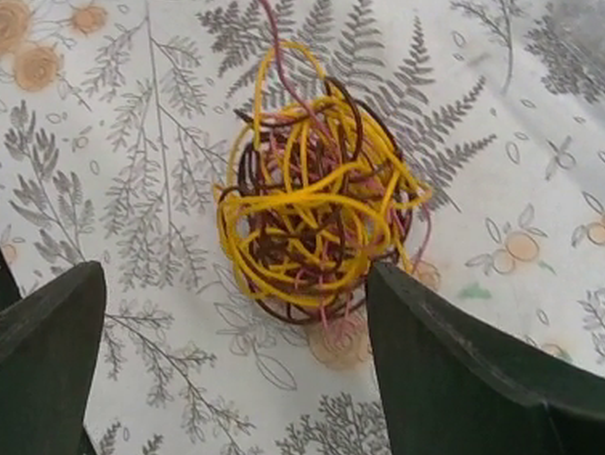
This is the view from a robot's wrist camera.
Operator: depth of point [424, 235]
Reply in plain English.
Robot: Point [424, 235] sits about 27.3 cm away.
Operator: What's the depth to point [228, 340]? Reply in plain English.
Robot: Somewhere near 27.3 cm.
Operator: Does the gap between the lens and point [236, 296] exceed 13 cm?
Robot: Yes
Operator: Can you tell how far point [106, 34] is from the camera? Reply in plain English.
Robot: Roughly 32.6 cm from the viewpoint.
